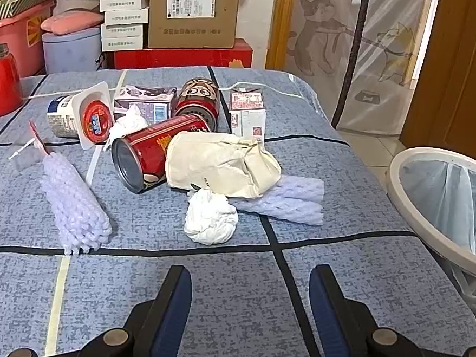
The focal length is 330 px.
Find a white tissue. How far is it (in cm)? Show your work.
Pixel: (209, 221)
Opposite edges: (201, 243), (219, 194)
Apparent size = sqrt((219 - 201)^2 + (243 - 194)^2) = 52 px
Actual size: about 3.7 cm
Distance from the camera = focal length * actual size / apparent size = 330 * 3.7 / 52 = 23.5 cm
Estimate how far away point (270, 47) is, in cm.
104.9
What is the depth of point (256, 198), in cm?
25.8
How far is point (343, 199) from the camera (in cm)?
30.2
